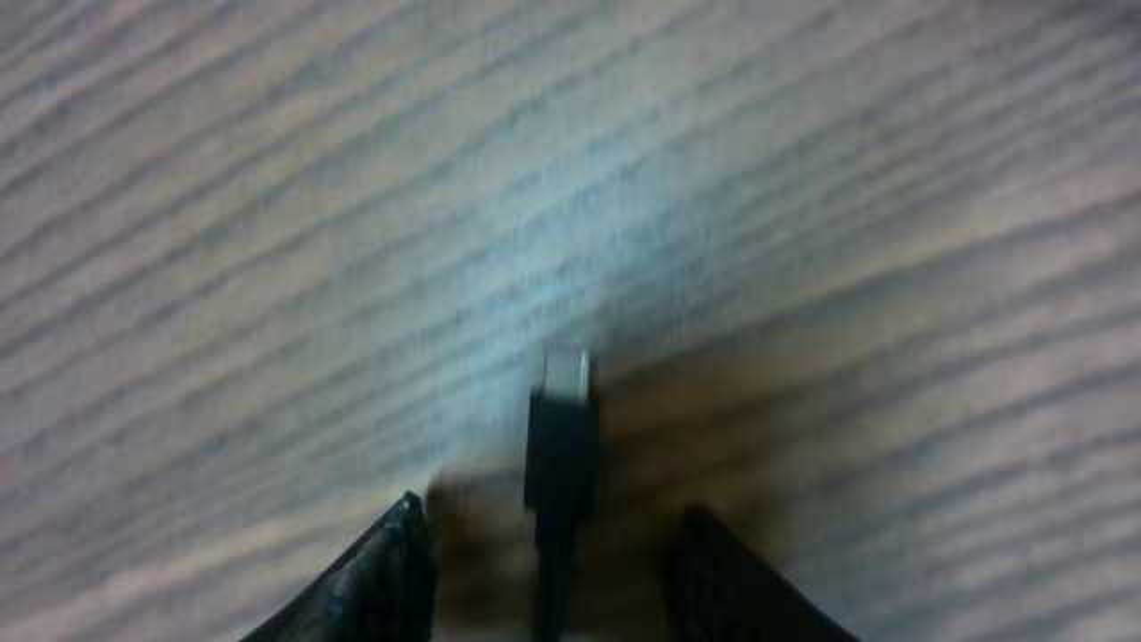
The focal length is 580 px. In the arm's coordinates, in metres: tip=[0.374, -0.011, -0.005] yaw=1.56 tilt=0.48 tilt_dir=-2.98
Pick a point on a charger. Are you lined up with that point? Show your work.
Charger: at (562, 437)
Going straight down, the gripper lands at: (564, 528)
Gap right in the picture: about -0.001 m
Gap up in the picture: about 0.015 m
Picture right, in the arm's axes = (cos(yaw), sin(yaw)) = (cos(1.56), sin(1.56)) = (0.011, 1.000)
Picture up, in the arm's axes = (-sin(yaw), cos(yaw)) = (-1.000, 0.011)
Move = gap right * picture right + gap up * picture up = -0.001 * (0.011, 1.000) + 0.015 * (-1.000, 0.011) = (-0.015, -0.001) m
Target = tip + move = (0.374, -0.011) + (-0.015, -0.001) = (0.359, -0.012) m
Length of the move = sqrt((-0.015)^2 + (-0.001)^2) = 0.015 m
Lined up (within 0.02 m)? 0.015 < 0.02, so yes
